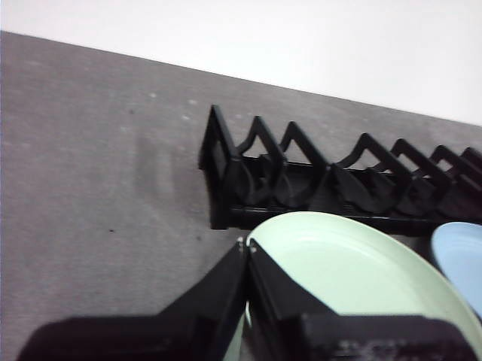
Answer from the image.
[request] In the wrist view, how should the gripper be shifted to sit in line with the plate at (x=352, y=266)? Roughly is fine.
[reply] Right: 10 cm, then down: 12 cm.
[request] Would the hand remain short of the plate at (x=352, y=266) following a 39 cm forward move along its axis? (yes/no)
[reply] No.
